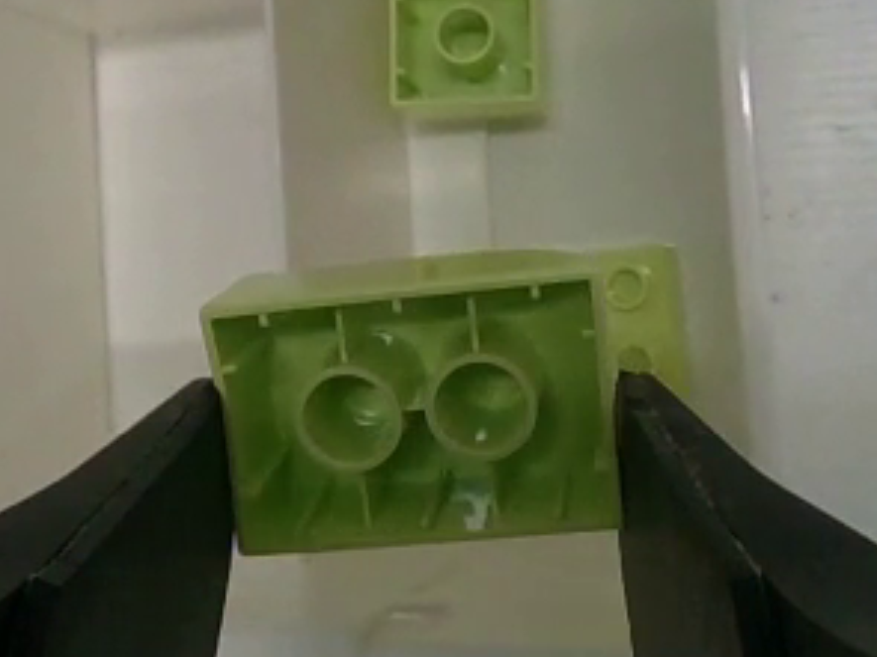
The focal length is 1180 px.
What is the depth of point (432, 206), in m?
0.271
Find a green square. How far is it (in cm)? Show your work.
Pixel: (468, 43)
Edges: (390, 37), (539, 37)
Span in the image = 539 - 390 = 149 px
Real span ~ 3.2 cm
Depth = focal length * real span / span in the image = 1180 * 3.2 / 149 = 25.3 cm
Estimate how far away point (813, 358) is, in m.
0.247
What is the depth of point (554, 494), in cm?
14.4
